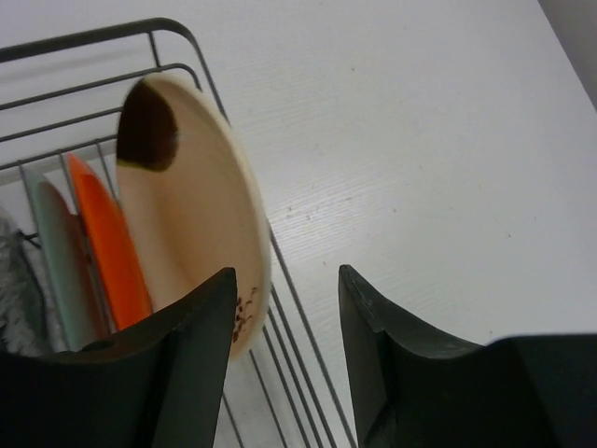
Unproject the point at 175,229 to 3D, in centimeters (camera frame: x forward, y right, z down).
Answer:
(20.9, -7.1, 0.1)

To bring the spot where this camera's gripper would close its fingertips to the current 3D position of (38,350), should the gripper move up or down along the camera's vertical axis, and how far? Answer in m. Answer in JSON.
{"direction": "down", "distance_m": 0.046}

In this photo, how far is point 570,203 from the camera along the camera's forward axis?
39.0cm

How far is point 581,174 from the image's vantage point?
1.313ft

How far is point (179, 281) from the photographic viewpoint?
0.694 ft

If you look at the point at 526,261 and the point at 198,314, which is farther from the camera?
the point at 526,261

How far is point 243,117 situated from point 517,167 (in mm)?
289

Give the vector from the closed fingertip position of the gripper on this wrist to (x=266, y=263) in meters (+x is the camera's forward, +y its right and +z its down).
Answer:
(0.001, -0.009, -0.004)

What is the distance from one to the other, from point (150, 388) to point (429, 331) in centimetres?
5.8

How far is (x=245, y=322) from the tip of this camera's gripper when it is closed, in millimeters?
32

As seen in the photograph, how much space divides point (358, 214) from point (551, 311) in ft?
0.712

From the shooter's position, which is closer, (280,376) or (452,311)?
(280,376)

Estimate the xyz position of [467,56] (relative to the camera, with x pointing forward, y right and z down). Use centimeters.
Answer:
(40.6, 18.6, -18.9)

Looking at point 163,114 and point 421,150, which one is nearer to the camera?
point 163,114

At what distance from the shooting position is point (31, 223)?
0.302 metres

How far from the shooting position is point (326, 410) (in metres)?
0.310

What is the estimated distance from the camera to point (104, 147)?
32.4cm

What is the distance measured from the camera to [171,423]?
74 mm

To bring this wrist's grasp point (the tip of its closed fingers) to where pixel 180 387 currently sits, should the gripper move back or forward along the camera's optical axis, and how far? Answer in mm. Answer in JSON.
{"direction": "back", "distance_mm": 70}

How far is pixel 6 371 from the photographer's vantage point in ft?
0.124

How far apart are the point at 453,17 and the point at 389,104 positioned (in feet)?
0.475

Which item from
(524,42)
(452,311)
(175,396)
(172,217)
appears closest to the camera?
(175,396)

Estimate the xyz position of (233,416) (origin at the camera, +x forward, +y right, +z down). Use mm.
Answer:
(299, -55, 155)

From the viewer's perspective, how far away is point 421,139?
376mm

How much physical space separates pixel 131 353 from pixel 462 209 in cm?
36.0

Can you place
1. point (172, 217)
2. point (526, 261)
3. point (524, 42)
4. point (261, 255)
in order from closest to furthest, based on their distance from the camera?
point (261, 255) < point (172, 217) < point (526, 261) < point (524, 42)

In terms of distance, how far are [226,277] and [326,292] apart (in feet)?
0.693
